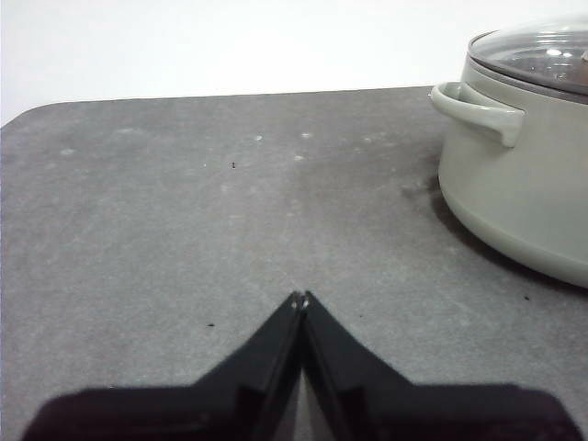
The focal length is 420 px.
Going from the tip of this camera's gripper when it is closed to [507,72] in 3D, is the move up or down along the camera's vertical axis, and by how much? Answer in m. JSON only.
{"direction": "up", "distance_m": 0.128}

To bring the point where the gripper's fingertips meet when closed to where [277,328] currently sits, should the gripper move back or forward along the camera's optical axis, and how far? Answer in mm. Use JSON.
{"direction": "back", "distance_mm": 21}

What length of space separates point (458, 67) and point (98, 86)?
616 mm

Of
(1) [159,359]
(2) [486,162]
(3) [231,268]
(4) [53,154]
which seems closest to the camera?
(1) [159,359]

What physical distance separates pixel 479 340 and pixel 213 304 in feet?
0.581

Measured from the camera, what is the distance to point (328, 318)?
109 mm

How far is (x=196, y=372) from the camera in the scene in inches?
9.78

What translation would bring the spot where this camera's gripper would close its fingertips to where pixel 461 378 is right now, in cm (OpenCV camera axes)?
(9.2, 6.1, 11.9)

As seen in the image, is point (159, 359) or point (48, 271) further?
point (48, 271)

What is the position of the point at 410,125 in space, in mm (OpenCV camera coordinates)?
(150, -132, 574)

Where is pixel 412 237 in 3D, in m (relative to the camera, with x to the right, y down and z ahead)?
(0.095, 0.014, 0.357)

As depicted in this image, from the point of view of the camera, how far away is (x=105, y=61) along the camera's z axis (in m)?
0.680

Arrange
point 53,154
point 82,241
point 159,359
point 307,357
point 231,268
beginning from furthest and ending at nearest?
point 53,154, point 82,241, point 231,268, point 159,359, point 307,357

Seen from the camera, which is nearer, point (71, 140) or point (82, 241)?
point (82, 241)

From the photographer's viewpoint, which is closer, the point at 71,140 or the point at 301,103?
the point at 71,140

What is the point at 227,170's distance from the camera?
18.55 inches

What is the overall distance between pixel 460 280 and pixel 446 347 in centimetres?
6.8

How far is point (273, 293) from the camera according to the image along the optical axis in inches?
11.94

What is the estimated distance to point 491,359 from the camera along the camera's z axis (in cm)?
25.2

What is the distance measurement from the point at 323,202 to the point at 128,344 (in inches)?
8.54

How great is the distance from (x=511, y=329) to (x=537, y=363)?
27 millimetres

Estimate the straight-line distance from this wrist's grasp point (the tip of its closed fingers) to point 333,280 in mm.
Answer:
193

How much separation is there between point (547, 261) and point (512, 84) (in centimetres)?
12.0

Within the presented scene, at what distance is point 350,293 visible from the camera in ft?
0.991

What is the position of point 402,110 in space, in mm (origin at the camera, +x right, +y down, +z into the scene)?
(153, -166, 628)

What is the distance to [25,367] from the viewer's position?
0.254 m

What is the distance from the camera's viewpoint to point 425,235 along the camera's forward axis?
359 mm
